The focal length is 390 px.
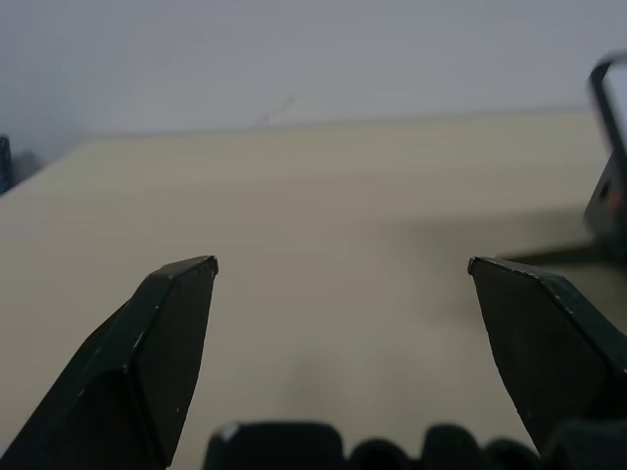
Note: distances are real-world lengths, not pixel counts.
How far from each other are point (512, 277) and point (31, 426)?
0.299ft

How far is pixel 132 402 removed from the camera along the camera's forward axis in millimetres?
61

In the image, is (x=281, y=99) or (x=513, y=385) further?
(x=281, y=99)

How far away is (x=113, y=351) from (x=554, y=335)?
0.077 meters

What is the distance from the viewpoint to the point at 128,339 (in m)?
0.062

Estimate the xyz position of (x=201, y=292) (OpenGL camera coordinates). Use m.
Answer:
(-0.026, -0.013, -0.090)

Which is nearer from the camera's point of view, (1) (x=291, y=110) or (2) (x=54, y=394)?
(2) (x=54, y=394)

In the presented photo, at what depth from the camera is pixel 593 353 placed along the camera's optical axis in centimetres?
6.2

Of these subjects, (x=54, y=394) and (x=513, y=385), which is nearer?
(x=54, y=394)

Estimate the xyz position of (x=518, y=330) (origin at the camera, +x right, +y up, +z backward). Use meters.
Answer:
(0.043, -0.020, -0.081)

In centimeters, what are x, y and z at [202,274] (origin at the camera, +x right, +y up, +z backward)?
(-2.6, -0.9, -9.2)

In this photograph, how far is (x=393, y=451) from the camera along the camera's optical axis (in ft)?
0.191

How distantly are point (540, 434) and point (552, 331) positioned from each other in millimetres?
19

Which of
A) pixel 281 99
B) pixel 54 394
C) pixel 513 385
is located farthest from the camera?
pixel 281 99

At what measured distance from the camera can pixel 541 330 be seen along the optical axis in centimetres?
7.4

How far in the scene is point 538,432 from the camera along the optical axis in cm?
7.0

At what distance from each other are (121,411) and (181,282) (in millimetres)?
25

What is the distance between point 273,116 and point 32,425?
2.138 feet

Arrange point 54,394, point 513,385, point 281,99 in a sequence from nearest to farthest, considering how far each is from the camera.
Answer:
point 54,394 < point 513,385 < point 281,99

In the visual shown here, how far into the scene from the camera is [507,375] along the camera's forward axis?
0.084 m

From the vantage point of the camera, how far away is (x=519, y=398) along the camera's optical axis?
78 millimetres

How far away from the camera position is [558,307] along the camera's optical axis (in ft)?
0.230
